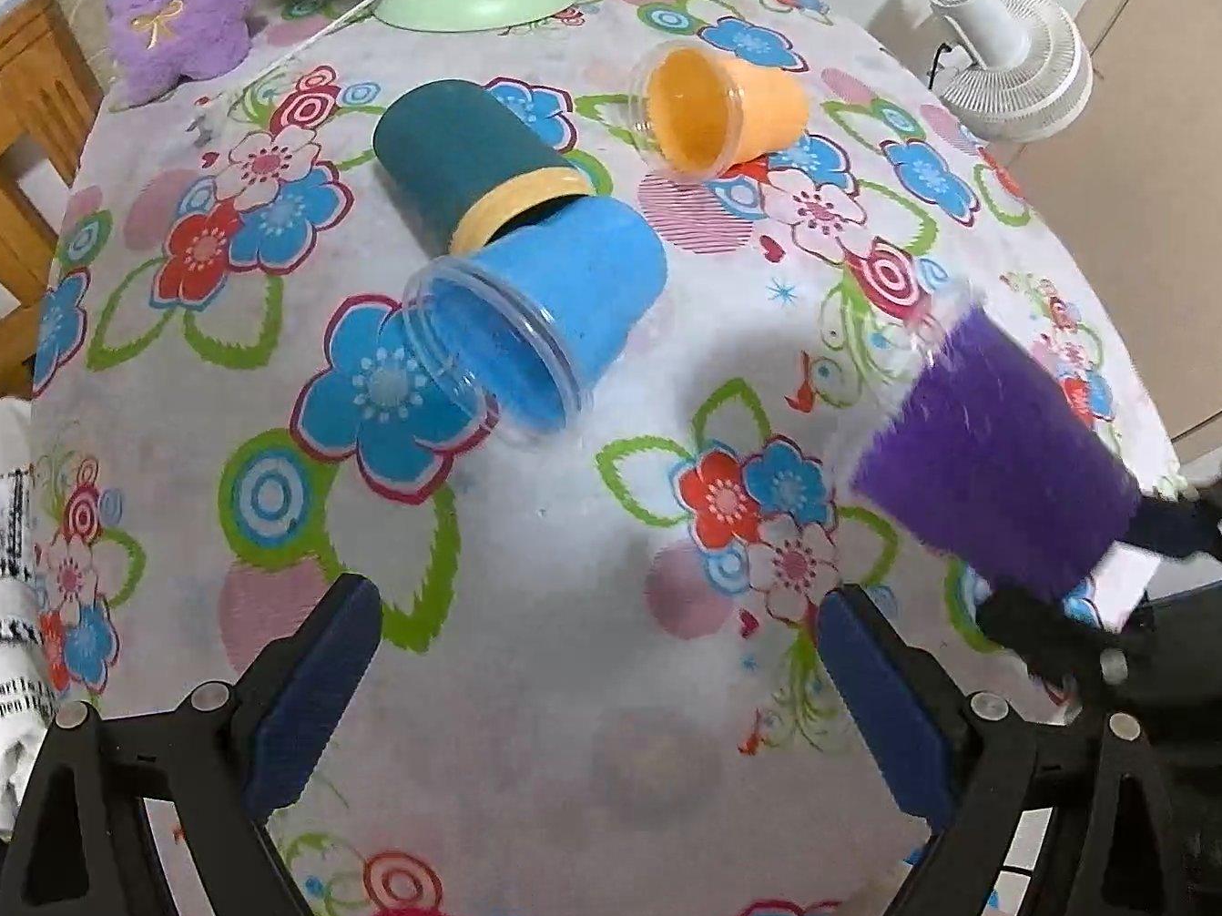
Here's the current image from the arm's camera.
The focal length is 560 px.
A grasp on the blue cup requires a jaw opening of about 6 cm.
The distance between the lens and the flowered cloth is 17 cm.
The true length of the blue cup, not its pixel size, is 10 cm.
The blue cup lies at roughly 15 cm from the camera.
